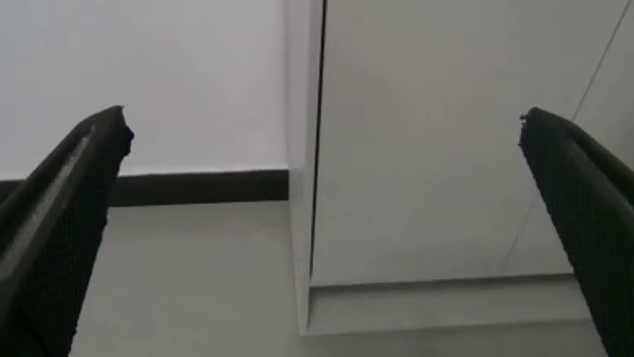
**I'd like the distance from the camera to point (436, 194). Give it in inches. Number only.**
18.8

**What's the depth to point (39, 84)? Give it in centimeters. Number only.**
60.0

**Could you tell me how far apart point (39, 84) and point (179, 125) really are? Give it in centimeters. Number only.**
17.2

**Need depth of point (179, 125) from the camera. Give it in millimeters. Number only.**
665

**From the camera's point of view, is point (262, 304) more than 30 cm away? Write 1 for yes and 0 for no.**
1

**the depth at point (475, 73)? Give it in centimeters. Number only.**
38.6

